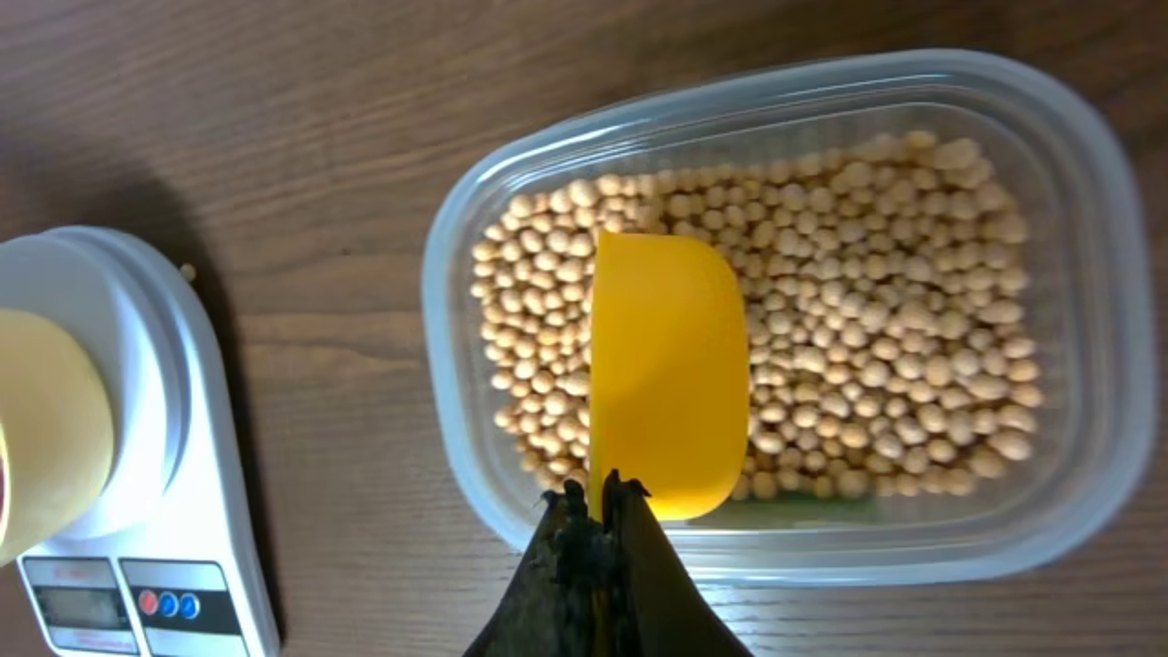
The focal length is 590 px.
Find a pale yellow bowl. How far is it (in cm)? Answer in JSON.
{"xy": [55, 402], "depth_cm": 22.8}
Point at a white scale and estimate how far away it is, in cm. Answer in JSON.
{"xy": [143, 577], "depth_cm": 28.5}
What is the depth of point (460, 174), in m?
0.237
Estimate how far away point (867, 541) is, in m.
0.138
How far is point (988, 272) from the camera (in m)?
0.139
